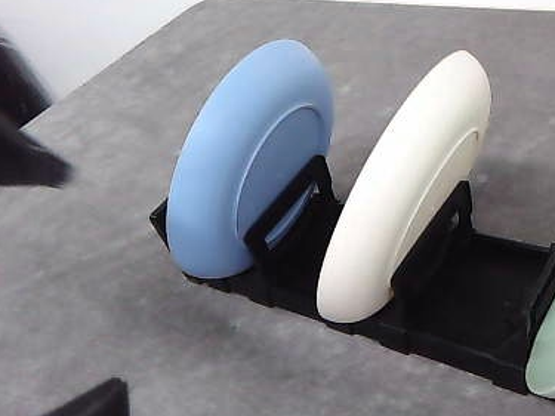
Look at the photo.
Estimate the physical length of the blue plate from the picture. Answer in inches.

7.2 inches or so.

